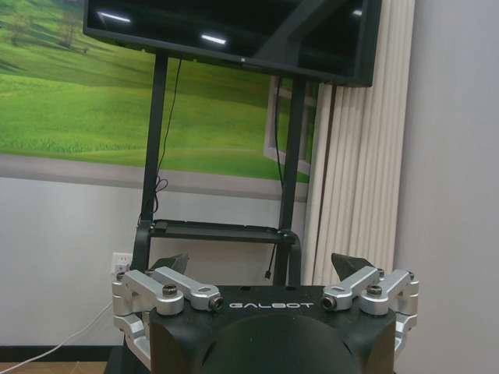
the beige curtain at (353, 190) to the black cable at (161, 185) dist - 75.1 centimeters
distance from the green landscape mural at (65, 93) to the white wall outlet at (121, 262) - 66.3 centimeters
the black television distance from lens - 104.2 centimeters
